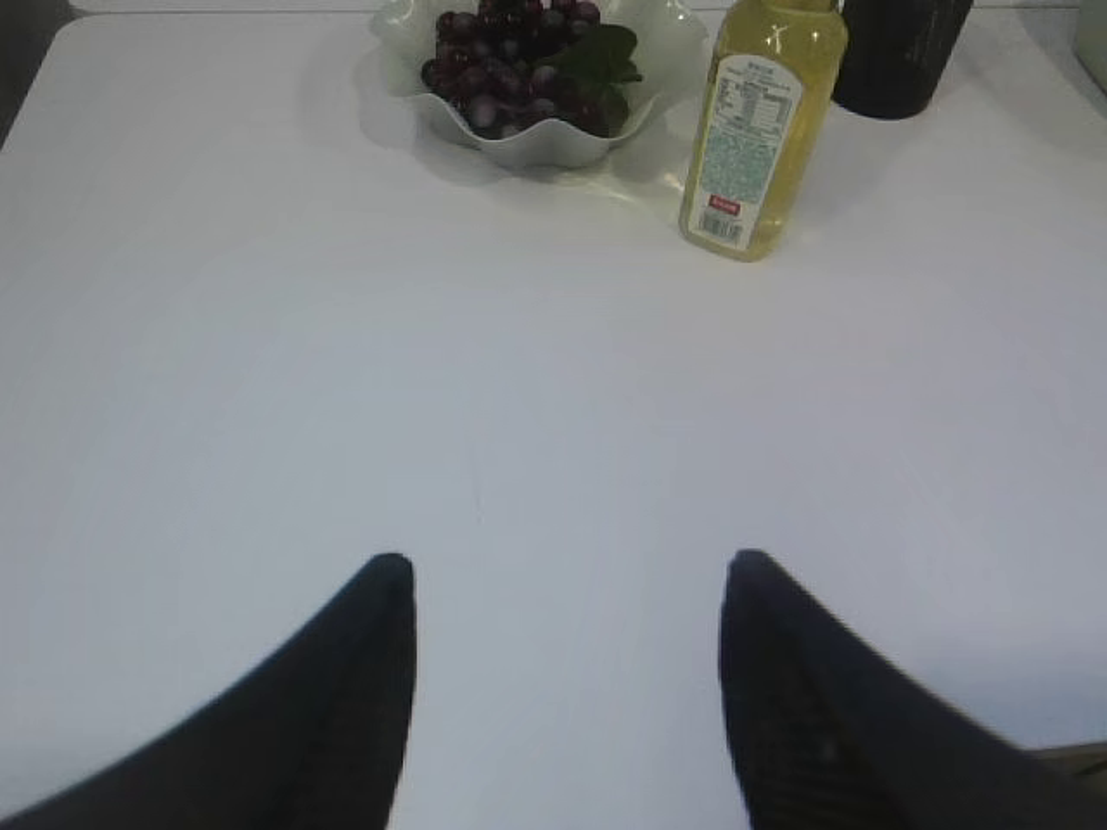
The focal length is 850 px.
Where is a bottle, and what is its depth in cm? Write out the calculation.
Location: (779, 47)
Edges: (705, 106), (815, 137)
Size in pixels = √((815 − 705)² + (137 − 106)²) = 114 px
True size ≈ 5.5 cm
Depth = focal length × true size / size in pixels = 850 × 5.5 / 114 = 41.0 cm
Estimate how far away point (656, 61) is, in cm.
54.0
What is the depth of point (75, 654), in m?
0.333
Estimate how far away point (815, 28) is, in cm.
37.1
